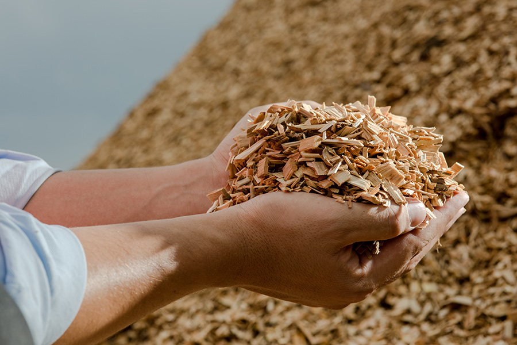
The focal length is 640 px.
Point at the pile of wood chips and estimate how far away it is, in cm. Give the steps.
Pixel: (338, 158)
Edge pixels: (230, 153), (462, 167)
Size in pixels = √((462 - 230)² + (167 - 153)²) = 232 px
Actual size ≈ 17.3 cm
Distance from the camera = focal length × actual size / size in pixels = 640 × 17.3 / 232 = 47.7 cm
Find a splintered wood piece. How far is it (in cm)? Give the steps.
Pixel: (250, 149)
Edge pixels: (234, 160), (268, 138)
Size in pixels = √((268 - 234)² + (160 - 138)²) = 40 px
Actual size ≈ 3.1 cm
Distance from the camera = focal length × actual size / size in pixels = 640 × 3.1 / 40 = 49.6 cm
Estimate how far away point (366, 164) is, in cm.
45.4
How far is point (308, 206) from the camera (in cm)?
43.9
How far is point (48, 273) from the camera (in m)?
0.341
